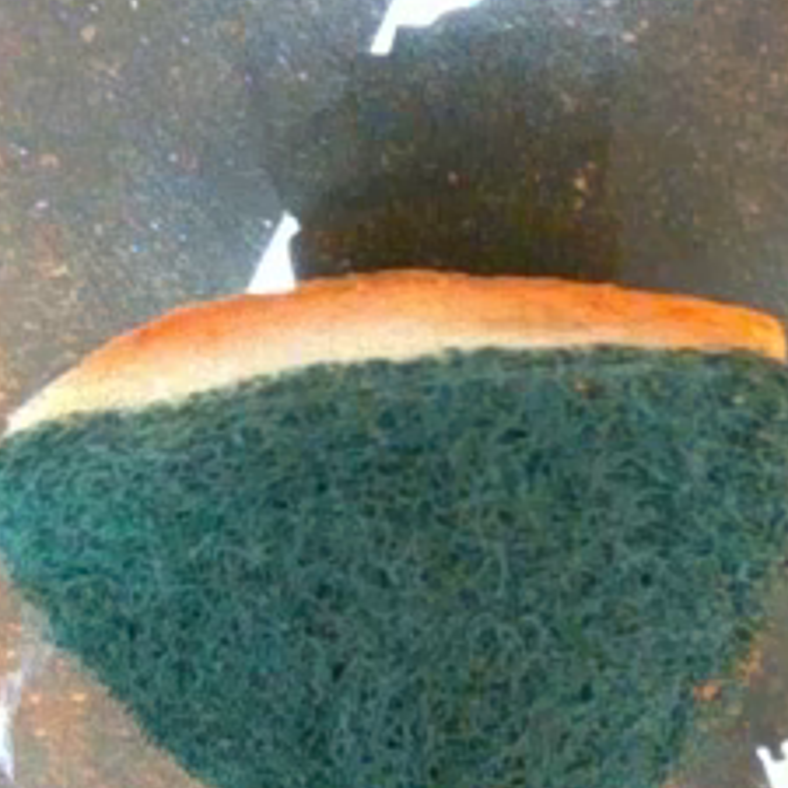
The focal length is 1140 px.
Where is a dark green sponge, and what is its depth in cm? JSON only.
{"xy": [394, 569], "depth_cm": 7.5}
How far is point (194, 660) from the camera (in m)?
0.080
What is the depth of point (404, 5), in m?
0.123
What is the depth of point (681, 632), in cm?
7.8
